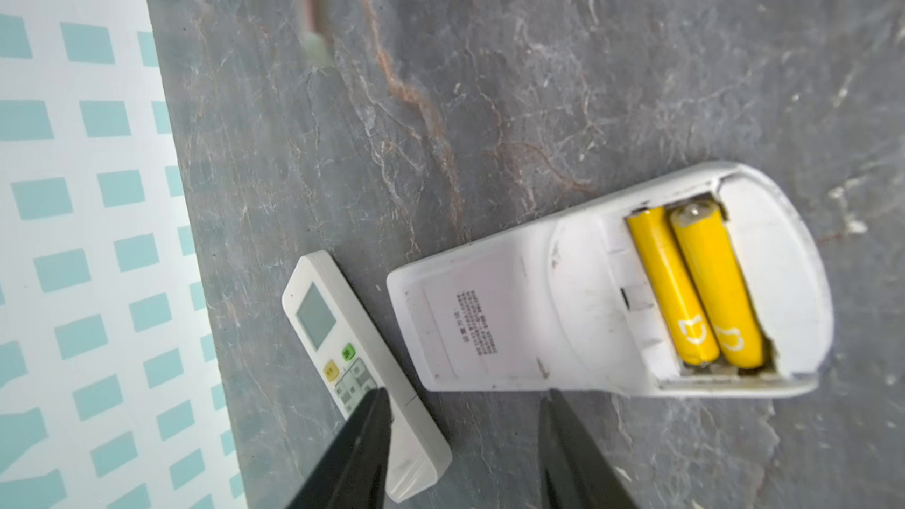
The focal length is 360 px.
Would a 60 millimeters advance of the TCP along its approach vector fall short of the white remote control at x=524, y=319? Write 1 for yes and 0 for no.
0
